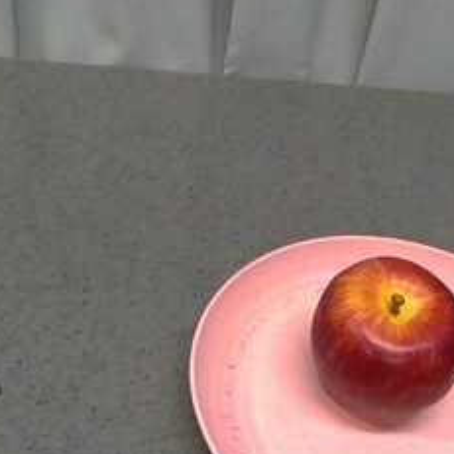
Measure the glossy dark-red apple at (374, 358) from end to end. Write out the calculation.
Physical size ≈ 8.2 cm
Edge pixels: (343, 405), (431, 272)
Size in pixels = √((431 − 343)² + (405 − 272)²) = 159 px
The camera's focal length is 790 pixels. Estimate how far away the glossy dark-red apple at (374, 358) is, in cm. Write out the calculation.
Distance = focal length × physical size / size in pixels = 790 × 8.2 / 159 = 40.7 cm
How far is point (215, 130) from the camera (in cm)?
66.2
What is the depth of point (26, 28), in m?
0.742
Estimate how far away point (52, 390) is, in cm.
42.7
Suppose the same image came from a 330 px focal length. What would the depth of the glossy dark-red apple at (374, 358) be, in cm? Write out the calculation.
Distance = focal length × physical size / size in pixels = 330 × 8.2 / 159 = 17.0 cm
